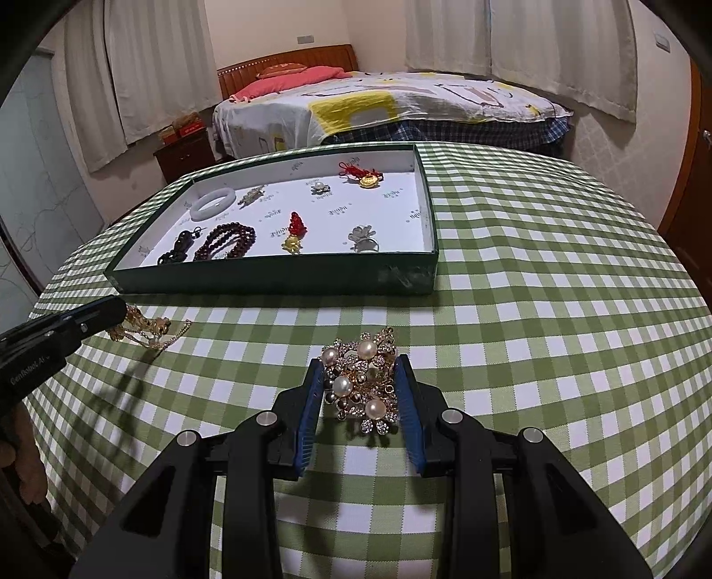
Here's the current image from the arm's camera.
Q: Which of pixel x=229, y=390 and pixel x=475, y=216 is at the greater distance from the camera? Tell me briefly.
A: Between pixel x=229, y=390 and pixel x=475, y=216, the one lying at greater depth is pixel x=475, y=216.
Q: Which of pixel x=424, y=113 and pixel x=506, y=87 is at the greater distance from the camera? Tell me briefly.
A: Between pixel x=424, y=113 and pixel x=506, y=87, the one lying at greater depth is pixel x=506, y=87.
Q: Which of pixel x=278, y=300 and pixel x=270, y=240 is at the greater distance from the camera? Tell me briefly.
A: Between pixel x=278, y=300 and pixel x=270, y=240, the one lying at greater depth is pixel x=270, y=240.
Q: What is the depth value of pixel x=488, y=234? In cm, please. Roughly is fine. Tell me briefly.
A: Along the camera's viewing axis, pixel x=488, y=234 is 21 centimeters out.
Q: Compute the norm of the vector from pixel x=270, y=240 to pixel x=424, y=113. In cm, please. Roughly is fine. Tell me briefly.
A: Between pixel x=270, y=240 and pixel x=424, y=113, the distance is 61 centimeters.
